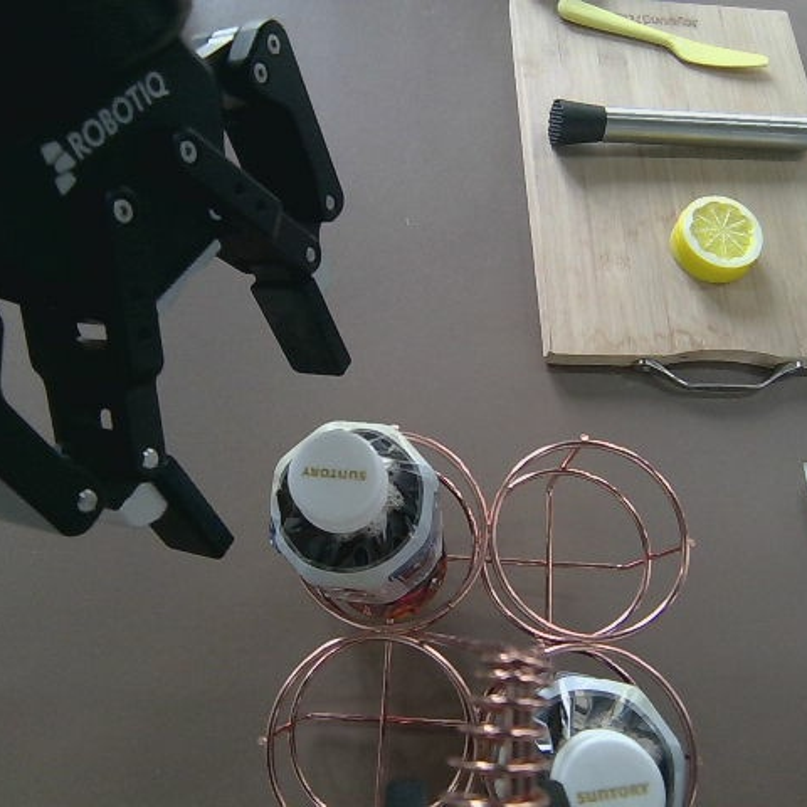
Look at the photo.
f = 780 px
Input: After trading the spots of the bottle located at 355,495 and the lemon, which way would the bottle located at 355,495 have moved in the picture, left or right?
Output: right
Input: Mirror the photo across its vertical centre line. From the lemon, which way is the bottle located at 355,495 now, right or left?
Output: right
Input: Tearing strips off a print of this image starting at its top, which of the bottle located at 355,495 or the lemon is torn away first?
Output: the lemon
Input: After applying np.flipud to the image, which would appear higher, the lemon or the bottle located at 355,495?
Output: the bottle
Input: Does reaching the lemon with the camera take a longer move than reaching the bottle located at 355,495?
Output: yes
